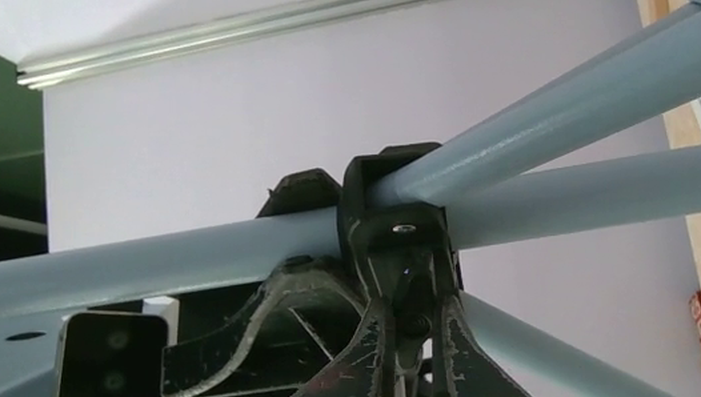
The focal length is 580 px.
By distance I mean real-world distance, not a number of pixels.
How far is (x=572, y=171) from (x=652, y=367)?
668 mm

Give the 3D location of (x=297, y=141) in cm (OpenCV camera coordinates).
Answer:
(-7.4, -8.3, 87.7)

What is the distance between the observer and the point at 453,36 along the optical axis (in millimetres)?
844

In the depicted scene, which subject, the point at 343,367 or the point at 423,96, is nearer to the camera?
the point at 343,367

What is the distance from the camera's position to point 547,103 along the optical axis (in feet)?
0.367

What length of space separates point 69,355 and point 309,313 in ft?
0.420

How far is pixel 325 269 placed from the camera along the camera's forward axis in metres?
0.155

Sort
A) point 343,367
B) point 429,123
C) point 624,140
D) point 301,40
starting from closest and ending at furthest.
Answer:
point 343,367 → point 624,140 → point 429,123 → point 301,40

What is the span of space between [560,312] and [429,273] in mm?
655

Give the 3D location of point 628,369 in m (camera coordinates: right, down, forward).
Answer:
(0.358, 0.221, 0.691)

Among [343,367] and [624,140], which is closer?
[343,367]

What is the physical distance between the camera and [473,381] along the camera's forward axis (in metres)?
0.086

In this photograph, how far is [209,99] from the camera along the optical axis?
3.051 feet

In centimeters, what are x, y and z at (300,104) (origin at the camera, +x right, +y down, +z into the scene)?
(-7.0, -13.9, 88.8)

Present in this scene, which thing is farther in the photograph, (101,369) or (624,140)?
(624,140)

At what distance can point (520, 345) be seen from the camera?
0.516ft

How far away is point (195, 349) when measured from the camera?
0.755 feet

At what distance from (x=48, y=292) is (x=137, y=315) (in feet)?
0.291

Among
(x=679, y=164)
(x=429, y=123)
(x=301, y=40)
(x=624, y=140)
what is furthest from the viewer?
(x=301, y=40)

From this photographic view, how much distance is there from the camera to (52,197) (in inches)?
38.18

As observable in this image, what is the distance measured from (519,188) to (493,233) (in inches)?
0.54

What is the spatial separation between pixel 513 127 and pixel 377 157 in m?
0.042

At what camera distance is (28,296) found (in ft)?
0.629
